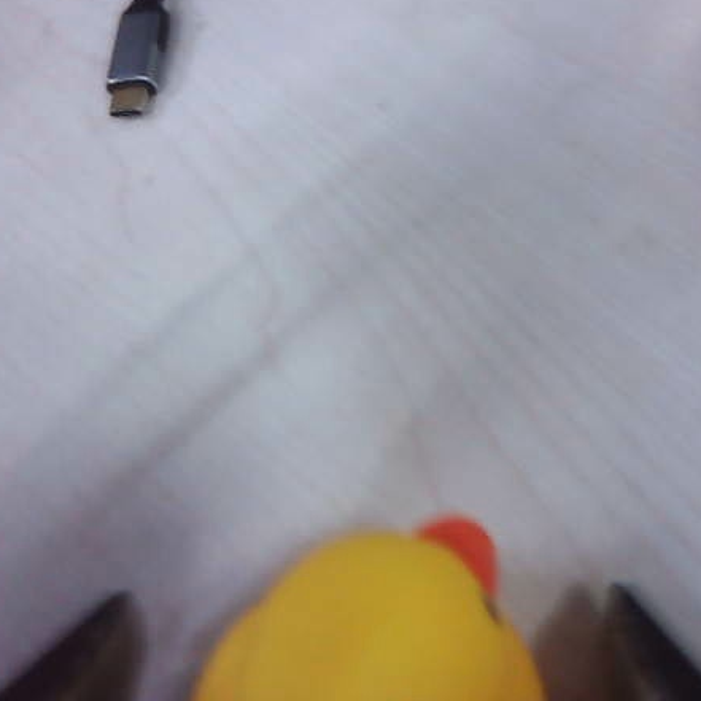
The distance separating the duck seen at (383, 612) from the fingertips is 0.018 m.
